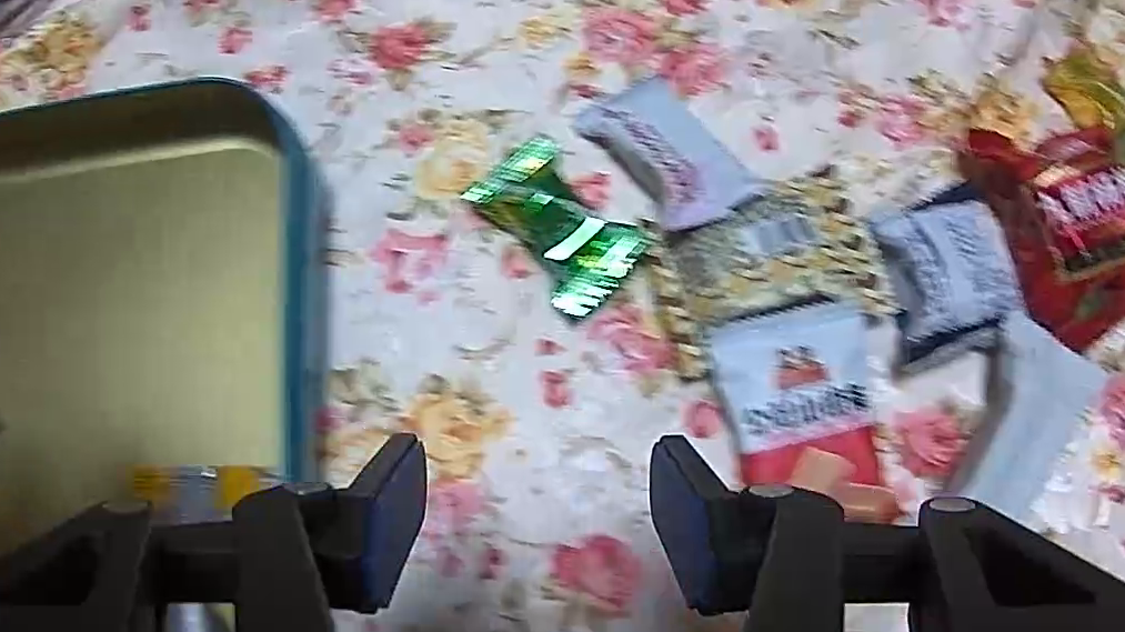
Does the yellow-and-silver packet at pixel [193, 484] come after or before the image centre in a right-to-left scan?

after

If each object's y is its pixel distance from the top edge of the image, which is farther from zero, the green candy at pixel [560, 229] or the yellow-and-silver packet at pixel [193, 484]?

the yellow-and-silver packet

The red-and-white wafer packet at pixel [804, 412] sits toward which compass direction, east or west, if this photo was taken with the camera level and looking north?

east

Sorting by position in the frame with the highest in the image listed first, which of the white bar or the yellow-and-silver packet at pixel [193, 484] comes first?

the white bar

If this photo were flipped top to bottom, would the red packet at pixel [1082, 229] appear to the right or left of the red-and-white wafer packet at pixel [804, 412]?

right

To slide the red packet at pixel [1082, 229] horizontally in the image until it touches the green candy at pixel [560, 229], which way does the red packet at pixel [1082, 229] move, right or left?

left

